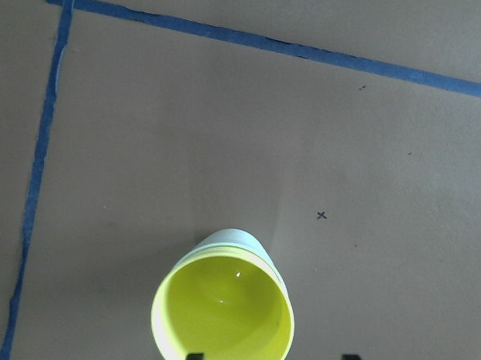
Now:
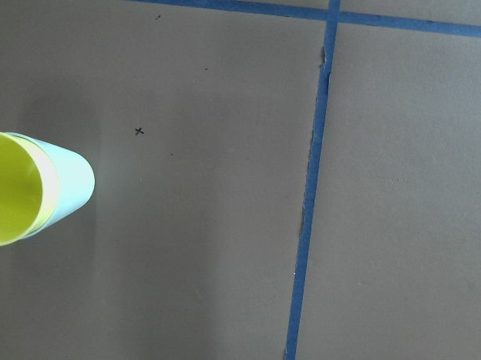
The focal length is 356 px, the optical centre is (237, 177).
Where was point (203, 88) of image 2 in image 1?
[402, 175]
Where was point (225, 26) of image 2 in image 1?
[439, 107]
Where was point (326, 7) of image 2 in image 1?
out of view
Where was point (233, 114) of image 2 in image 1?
[432, 208]
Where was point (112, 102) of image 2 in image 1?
[296, 179]
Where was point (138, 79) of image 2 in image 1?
[329, 157]
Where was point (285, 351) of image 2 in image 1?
out of view
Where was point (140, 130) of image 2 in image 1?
[323, 214]
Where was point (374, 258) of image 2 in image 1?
out of view
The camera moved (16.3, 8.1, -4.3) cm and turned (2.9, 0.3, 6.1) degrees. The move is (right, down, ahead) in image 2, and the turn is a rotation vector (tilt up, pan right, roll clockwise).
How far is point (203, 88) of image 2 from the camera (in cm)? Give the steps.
Same point in image 1: (402, 175)
Lens distortion: small
Without the rotation = (402, 175) rotated by (-2.9, -0.3, -6.1) degrees = (400, 176)
Disparity in x = 400 - 203 = 197 px
Pixels from centre = 400 - 237 = 163 px
Depth = (focal length * move right - pixels from centre * move ahead) / disparity = (356 * 16.3 - 163 * (-4.3)) / 197 = (5802.8 - (-700.9)) / 197 = 6503.7 / 197 = 33.0 cm
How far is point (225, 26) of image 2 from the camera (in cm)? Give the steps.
Same point in image 1: (439, 107)
Lens distortion: small
Without the rotation = (439, 107) rotated by (-2.9, -0.3, -6.1) degrees = (427, 105)
Disparity in x = 427 - 225 = 202 px
Pixels from centre = 427 - 237 = 190 px
Depth = (focal length * move right - pixels from centre * move ahead) / disparity = (356 * 16.3 - 190 * (-4.3)) / 202 = (5802.8 - (-817)) / 202 = 6619.8 / 202 = 32.8 cm
